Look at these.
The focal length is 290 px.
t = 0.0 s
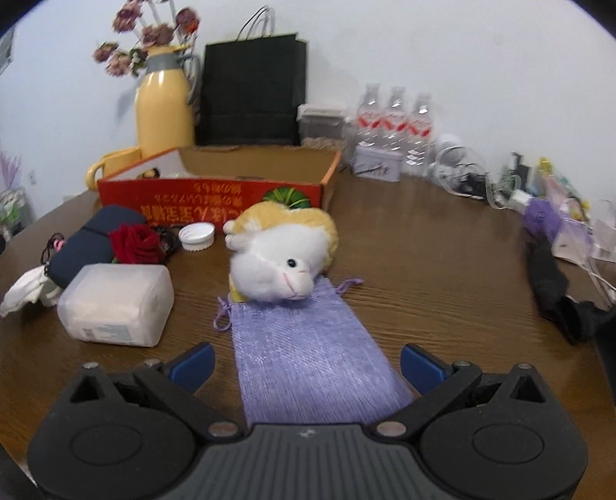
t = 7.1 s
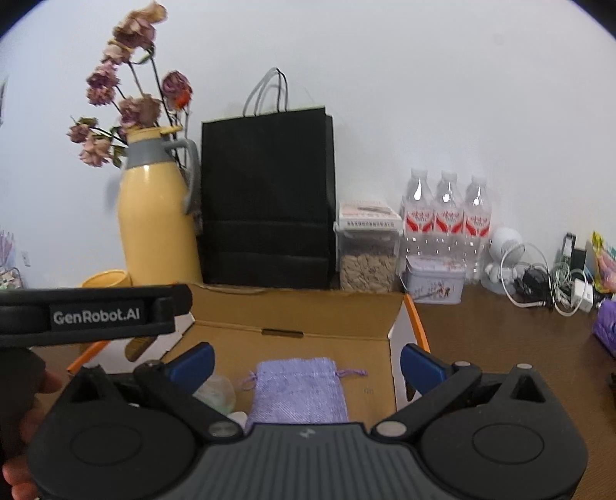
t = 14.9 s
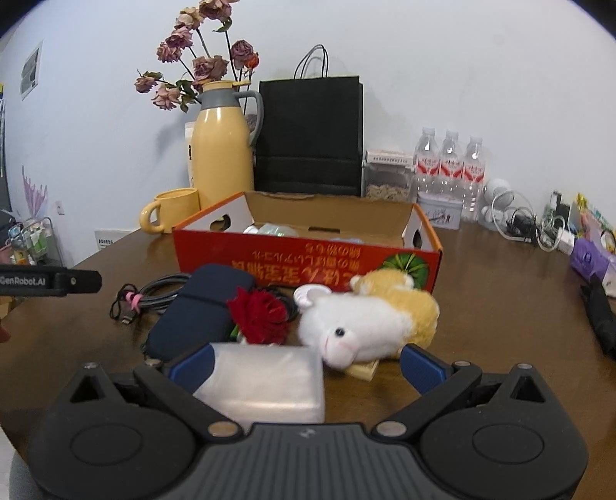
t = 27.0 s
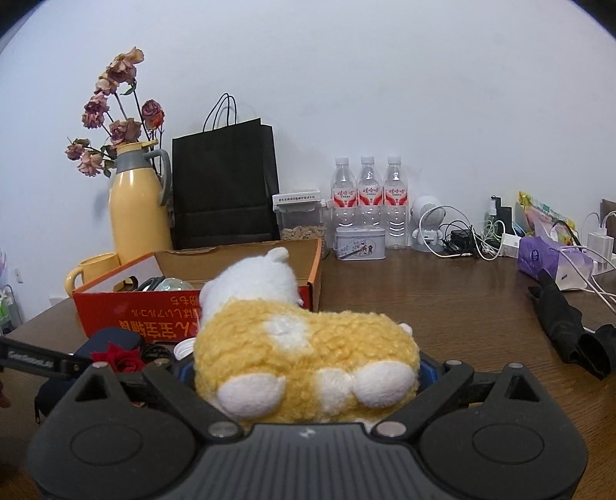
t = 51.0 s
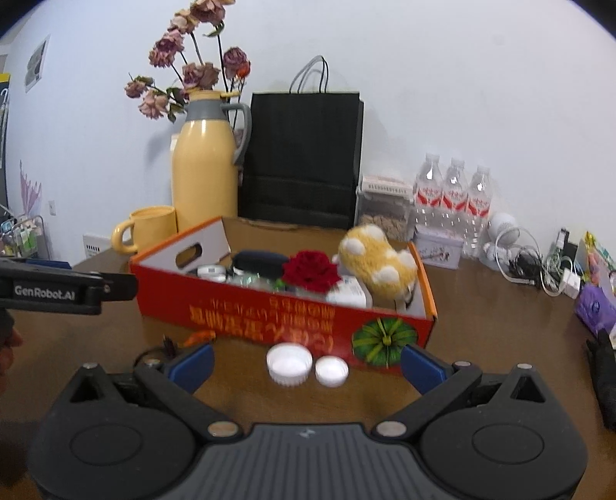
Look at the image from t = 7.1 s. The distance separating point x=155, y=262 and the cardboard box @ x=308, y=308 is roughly 26.2 cm.
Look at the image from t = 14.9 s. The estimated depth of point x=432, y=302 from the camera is 22.3 cm.
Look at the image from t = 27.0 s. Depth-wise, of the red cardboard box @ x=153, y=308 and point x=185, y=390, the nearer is point x=185, y=390.
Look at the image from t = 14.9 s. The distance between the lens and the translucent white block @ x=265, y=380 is 17.2 cm.
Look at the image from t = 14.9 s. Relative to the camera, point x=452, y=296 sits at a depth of 33.4 cm.
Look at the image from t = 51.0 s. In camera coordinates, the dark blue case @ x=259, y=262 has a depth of 31.0 cm.
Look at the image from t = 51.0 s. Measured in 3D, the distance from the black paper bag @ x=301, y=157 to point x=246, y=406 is 50.8 cm.
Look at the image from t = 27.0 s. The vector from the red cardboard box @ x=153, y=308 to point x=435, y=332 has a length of 31.2 cm.
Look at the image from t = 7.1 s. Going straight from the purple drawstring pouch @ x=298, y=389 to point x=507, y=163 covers 58.5 cm.
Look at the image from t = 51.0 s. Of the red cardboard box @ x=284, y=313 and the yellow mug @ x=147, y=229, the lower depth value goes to the red cardboard box.
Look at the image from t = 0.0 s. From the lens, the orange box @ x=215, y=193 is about 29.8 cm away.
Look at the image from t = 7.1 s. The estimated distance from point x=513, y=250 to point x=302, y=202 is 42.2 cm.
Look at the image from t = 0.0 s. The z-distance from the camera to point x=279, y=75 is 52.0 cm.
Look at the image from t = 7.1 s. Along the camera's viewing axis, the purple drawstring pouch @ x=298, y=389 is 28.2 cm out.
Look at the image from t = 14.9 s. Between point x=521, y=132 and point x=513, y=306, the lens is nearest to point x=513, y=306.
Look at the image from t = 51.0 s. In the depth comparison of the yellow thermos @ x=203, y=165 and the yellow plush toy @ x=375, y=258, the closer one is the yellow plush toy.
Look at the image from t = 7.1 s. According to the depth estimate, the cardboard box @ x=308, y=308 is 37.4 cm from the camera.
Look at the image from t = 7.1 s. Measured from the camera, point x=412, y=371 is 12.0 cm away.
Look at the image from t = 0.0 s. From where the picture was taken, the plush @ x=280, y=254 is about 19.2 cm away.
